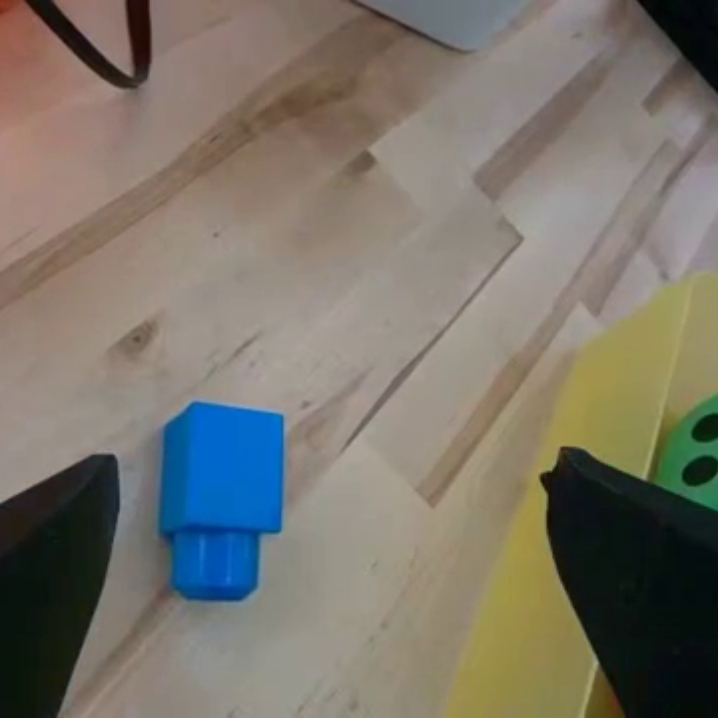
approach-axis distance from the gripper tips to the small blue brick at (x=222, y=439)	9 centimeters
left or right from the jaws to the small blue brick	left
